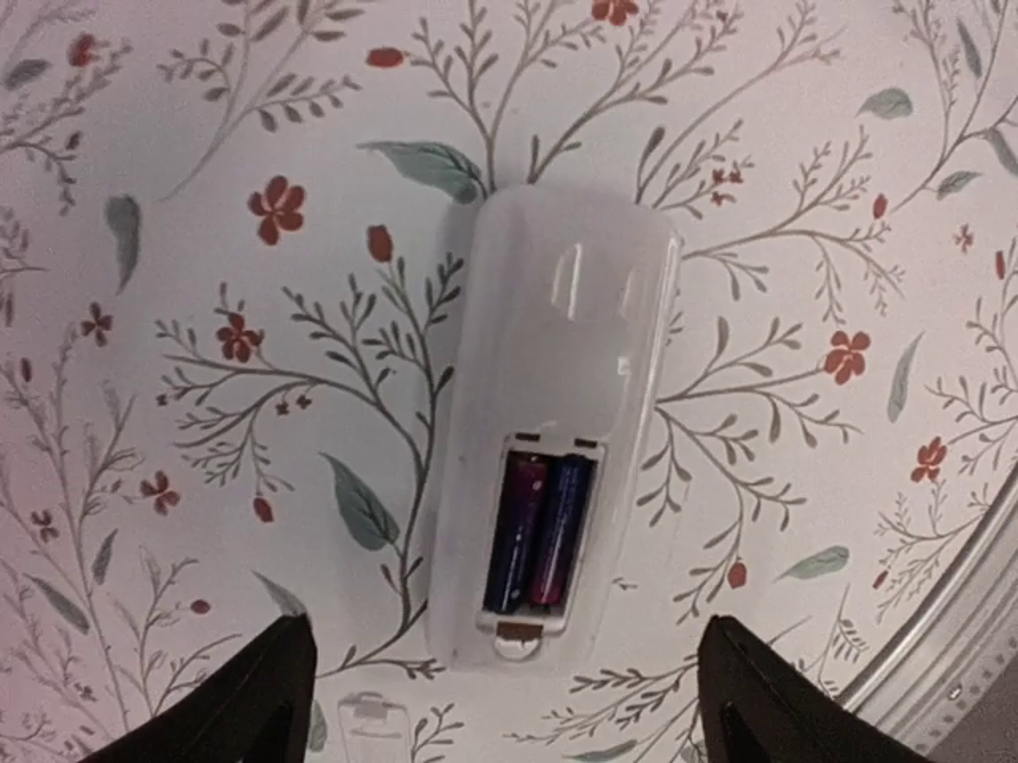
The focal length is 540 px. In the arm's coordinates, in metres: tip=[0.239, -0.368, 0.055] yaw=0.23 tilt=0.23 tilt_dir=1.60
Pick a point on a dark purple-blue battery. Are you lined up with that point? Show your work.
Dark purple-blue battery: pixel (525, 484)
Going straight down, the gripper lands at: (499, 557)
Error right in the picture ≈ 0.007 m
Error up in the picture ≈ 0.020 m
Picture right, in the arm's axes = (cos(yaw), sin(yaw)) = (cos(0.23), sin(0.23)) = (0.974, 0.228)
Picture up, in the arm's axes = (-sin(yaw), cos(yaw)) = (-0.228, 0.974)
Move = error right × picture right + error up × picture up = 0.007 × (0.974, 0.228) + 0.020 × (-0.228, 0.974) = (0.002, 0.021) m
Goal = tip + move = (0.239, -0.368) + (0.002, 0.021) = (0.241, -0.347) m
Length of the move = √(0.002² + 0.021²) = 0.021 m
Lined up (within 0.02 m)? 0.021 ≥ 0.02, so no
